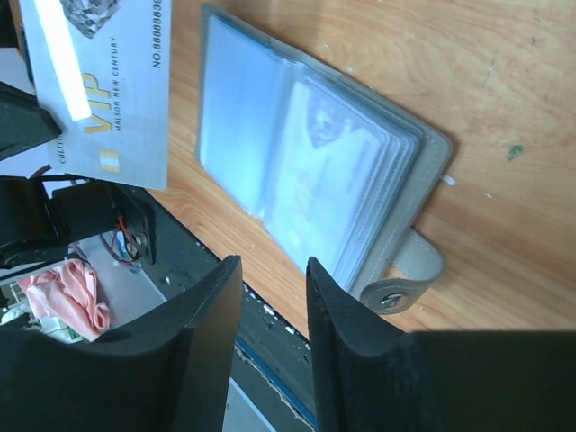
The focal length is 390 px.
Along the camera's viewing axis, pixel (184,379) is 0.070 m out.
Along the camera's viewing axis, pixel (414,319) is 0.176 m out.
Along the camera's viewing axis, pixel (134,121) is 0.162 m out.
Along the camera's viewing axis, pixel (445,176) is 0.144 m out.
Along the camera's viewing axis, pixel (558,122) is 0.112 m out.
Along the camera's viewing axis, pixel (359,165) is 0.155 m out.
